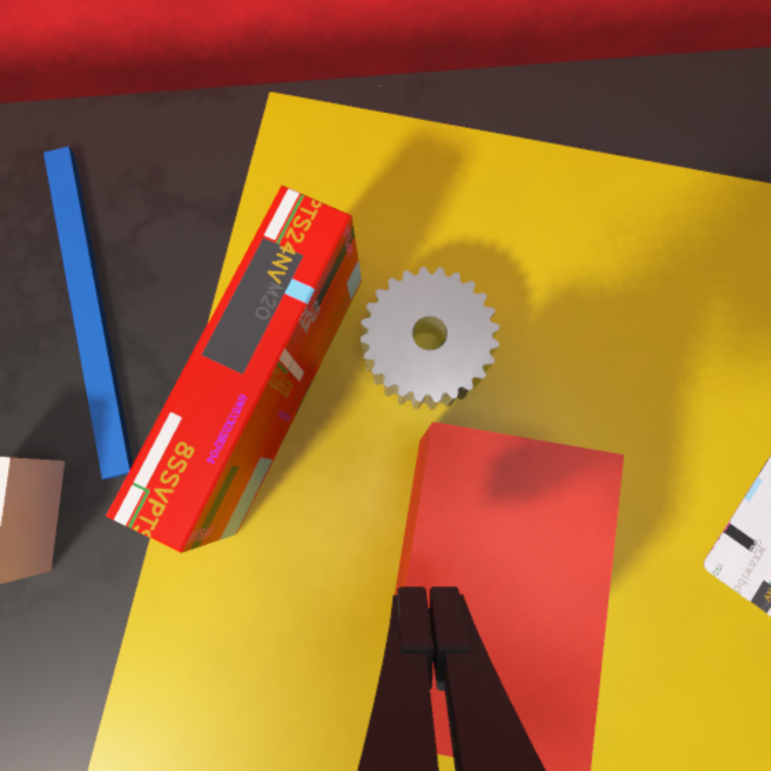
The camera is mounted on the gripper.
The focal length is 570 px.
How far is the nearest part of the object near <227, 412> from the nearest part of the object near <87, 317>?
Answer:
approximately 23 mm
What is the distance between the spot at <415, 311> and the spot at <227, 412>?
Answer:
approximately 78 mm
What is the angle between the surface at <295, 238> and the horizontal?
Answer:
approximately 0 deg
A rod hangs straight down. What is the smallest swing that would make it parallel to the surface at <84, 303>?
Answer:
approximately 90 deg
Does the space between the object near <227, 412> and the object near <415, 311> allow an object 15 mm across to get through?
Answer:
no
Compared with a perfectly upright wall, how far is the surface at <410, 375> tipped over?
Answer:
approximately 90 deg
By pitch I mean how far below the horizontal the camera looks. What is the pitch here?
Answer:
approximately 80 deg
